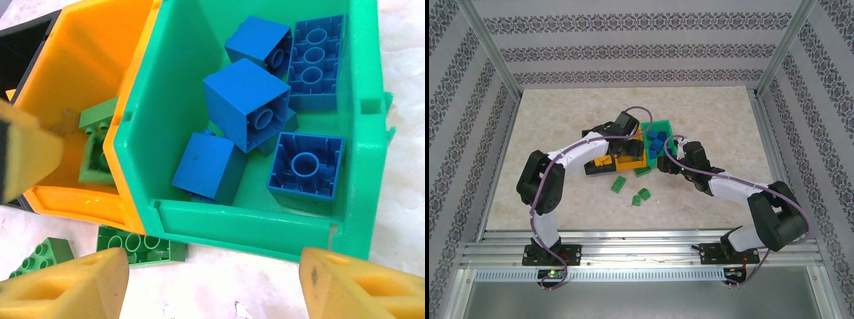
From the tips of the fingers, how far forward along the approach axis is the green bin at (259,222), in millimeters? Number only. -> 31
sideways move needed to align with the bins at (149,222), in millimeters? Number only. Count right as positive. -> -37
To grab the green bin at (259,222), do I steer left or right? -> right
